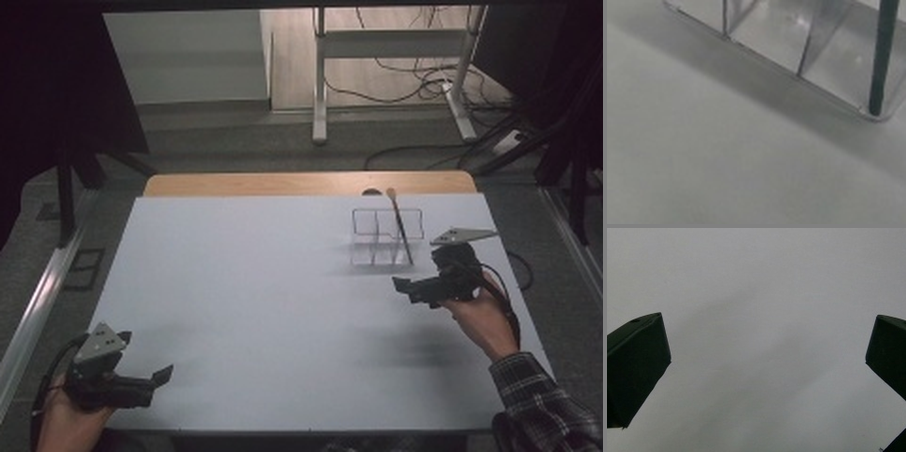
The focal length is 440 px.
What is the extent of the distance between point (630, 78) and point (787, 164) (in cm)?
8.3

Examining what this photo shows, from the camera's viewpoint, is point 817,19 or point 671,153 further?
point 671,153

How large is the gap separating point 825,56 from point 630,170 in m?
0.10

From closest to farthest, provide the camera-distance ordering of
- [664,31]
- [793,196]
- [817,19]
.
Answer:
[817,19] < [793,196] < [664,31]

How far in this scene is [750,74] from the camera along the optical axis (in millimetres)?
215

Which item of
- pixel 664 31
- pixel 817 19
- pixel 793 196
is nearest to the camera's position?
pixel 817 19

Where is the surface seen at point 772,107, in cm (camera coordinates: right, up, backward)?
(0.7, 0.3, -20.8)

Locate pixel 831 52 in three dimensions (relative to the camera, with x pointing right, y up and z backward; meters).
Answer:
(0.029, 0.024, -0.182)

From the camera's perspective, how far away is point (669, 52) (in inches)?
8.54

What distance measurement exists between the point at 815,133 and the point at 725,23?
2.56 inches

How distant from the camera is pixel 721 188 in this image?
0.19 metres

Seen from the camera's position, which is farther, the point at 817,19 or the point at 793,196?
the point at 793,196

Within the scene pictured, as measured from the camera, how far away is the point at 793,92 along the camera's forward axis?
0.695ft

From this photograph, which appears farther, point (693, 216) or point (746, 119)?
point (746, 119)

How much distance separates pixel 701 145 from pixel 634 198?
0.121 feet

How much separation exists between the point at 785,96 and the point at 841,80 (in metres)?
0.03

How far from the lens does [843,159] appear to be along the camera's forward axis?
0.20 metres

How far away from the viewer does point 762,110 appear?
0.21 meters

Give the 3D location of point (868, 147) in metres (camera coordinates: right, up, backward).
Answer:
(0.047, -0.015, -0.202)

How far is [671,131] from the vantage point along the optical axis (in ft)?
0.65

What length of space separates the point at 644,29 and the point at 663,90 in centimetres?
3.9

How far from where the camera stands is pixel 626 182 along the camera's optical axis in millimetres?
186

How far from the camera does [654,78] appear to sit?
0.687 ft
